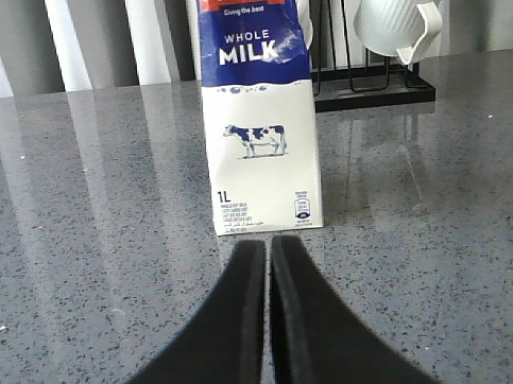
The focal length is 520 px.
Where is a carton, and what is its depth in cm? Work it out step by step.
Pixel: (258, 81)
Edges: (201, 79), (310, 71)
Apparent size = √((310 − 201)² + (79 − 71)²) = 109 px
Real size ≈ 6.5 cm
Distance from the camera = focal length × real size / apparent size = 520 × 6.5 / 109 = 31.0 cm
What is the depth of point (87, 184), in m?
0.45
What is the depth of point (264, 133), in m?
0.32
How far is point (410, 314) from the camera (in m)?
0.27
